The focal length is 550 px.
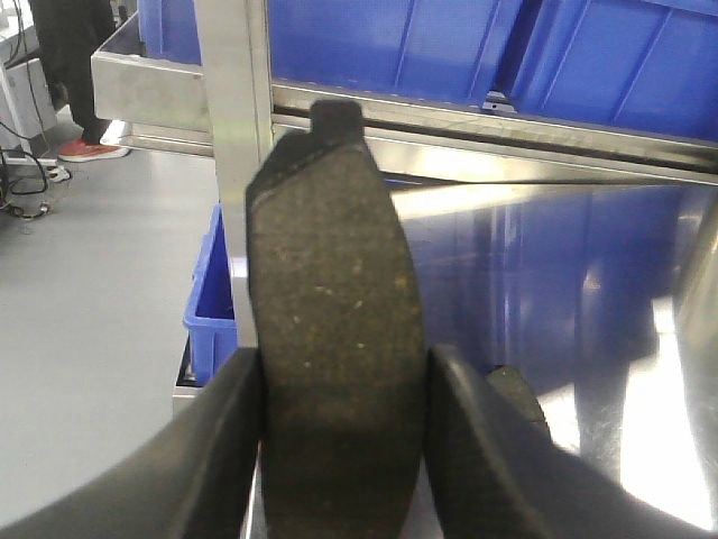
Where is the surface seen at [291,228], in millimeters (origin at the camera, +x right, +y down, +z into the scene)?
(-10, -3, 103)

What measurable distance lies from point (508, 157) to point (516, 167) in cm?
1.7

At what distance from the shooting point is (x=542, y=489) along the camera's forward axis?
6.9cm

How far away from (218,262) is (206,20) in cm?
54.9

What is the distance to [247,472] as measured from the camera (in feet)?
0.33

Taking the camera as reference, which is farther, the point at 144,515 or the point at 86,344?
the point at 86,344

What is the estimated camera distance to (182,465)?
75 mm

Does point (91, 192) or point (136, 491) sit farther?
point (91, 192)

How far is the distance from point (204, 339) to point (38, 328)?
0.94 meters

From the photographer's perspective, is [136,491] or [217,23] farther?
[217,23]

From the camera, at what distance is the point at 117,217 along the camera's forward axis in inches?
78.84

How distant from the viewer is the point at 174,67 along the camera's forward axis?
1.972ft

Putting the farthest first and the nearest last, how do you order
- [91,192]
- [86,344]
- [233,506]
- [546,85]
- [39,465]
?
[91,192], [86,344], [39,465], [546,85], [233,506]

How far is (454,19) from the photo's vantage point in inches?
26.62

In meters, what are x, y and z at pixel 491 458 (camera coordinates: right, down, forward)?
(0.020, 0.029, 0.077)

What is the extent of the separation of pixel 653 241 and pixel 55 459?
1256 millimetres

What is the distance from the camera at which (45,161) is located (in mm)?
2217

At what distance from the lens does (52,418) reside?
1.31 meters

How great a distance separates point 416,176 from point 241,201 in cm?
20.6

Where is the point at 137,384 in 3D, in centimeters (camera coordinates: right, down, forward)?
(-52.7, 35.3, 139.8)

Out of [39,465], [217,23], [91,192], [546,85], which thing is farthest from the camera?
[91,192]

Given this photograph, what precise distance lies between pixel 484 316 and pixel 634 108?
42.8cm

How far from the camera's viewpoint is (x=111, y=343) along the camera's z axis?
151.0 centimetres
